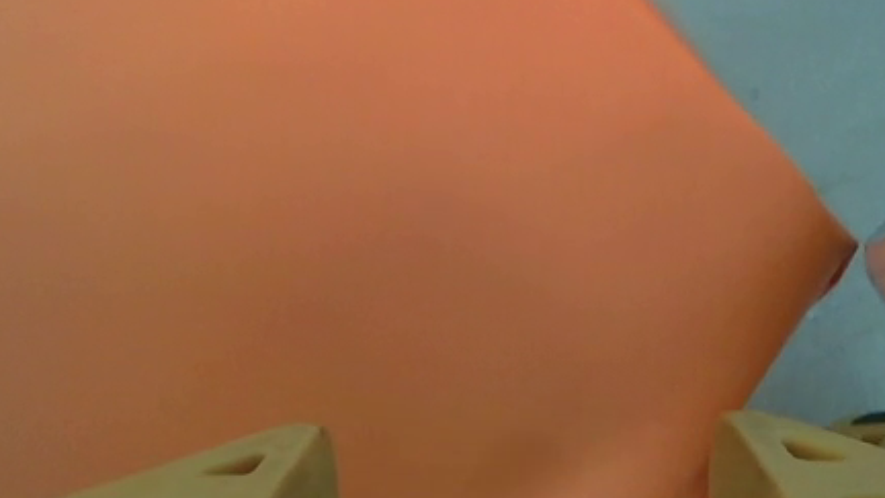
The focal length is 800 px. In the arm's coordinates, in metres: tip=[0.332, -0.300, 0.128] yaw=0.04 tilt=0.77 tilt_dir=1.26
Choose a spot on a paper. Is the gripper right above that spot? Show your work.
Paper: pixel (273, 185)
Where the gripper would land: (442, 427)
Gap right in the image: about -0.029 m
Gap up in the image: about 0.037 m
Image right, in the arm's axes = (cos(yaw), sin(yaw)) = (cos(0.04), sin(0.04)) = (0.999, 0.040)
Image up, in the arm's axes = (-sin(yaw), cos(yaw)) = (-0.040, 0.999)
Move = gap right * image right + gap up * image up = -0.029 * (0.999, 0.040) + 0.037 * (-0.040, 0.999) = (-0.030, 0.036) m
Target = tip + move = (0.332, -0.300) + (-0.030, 0.036) = (0.302, -0.264) m
Length of the move = sqrt((-0.030)^2 + 0.036^2) = 0.047 m
Lined up (within 0.02 m)? 0.047 >= 0.02, so no
